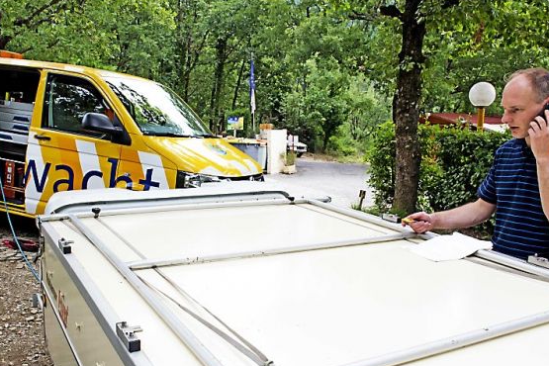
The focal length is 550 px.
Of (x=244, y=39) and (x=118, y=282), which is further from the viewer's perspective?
(x=244, y=39)

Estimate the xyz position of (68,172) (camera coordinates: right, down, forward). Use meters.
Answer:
(-2.39, -0.12, 6.29)

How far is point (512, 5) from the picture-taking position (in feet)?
28.8

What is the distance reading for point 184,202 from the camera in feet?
11.3

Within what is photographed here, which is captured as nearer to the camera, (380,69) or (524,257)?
(524,257)

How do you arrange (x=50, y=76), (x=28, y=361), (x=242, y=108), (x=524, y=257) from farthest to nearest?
1. (x=242, y=108)
2. (x=50, y=76)
3. (x=28, y=361)
4. (x=524, y=257)

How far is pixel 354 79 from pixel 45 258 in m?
23.4

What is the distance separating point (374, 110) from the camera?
106 ft

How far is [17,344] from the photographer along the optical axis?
4.18m

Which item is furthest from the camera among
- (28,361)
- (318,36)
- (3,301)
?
(318,36)

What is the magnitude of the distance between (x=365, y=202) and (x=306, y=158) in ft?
42.1

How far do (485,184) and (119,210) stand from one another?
2.10 meters

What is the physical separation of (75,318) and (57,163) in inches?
178

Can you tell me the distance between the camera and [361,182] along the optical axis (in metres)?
16.8

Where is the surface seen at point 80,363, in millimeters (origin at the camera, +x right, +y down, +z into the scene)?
(-795, 740, 2186)

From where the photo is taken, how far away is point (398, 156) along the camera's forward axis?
8769 millimetres

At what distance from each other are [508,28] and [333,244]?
7.54m

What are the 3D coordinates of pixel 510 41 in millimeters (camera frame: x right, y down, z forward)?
(3713, -2225, 9059)

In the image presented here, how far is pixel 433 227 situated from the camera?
284 centimetres

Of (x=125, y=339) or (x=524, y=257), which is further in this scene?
(x=524, y=257)

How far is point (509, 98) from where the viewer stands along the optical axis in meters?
2.77

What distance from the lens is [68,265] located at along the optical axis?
7.21ft

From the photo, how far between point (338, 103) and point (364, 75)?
9.22 m
